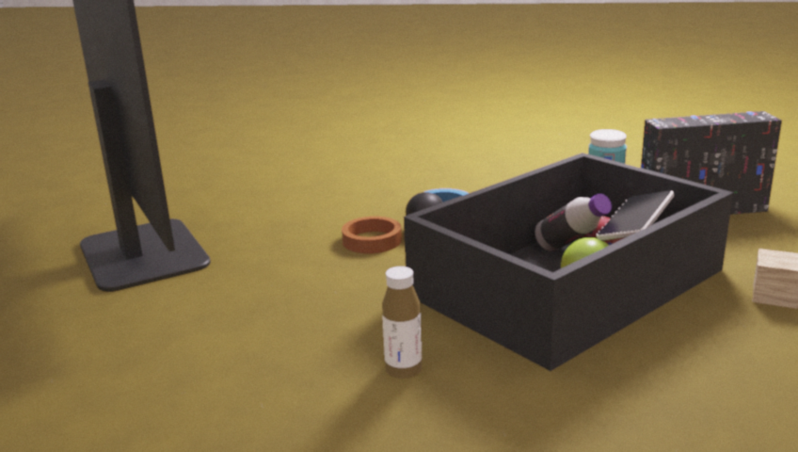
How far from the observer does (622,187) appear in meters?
1.228

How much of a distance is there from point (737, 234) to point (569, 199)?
10.55 inches

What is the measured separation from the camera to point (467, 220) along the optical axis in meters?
1.132

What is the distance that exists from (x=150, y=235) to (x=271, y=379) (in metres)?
0.496

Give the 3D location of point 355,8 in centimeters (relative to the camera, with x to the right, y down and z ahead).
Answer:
(-21.1, -104.9, 381.3)

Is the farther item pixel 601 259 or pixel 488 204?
pixel 488 204

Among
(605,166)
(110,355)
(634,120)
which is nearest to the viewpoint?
(110,355)

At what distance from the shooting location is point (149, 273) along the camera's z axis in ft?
3.896

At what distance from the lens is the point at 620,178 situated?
1.225 m

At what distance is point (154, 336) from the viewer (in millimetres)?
1036

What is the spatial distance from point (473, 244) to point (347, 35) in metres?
2.289

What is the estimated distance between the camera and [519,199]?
3.922 ft

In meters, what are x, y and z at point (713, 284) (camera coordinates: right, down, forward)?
(0.440, 0.082, 1.107)

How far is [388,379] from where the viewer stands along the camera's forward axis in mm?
924

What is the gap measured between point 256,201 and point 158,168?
19.55 inches

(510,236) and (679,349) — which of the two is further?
(510,236)

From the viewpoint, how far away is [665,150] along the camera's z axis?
4.173 feet
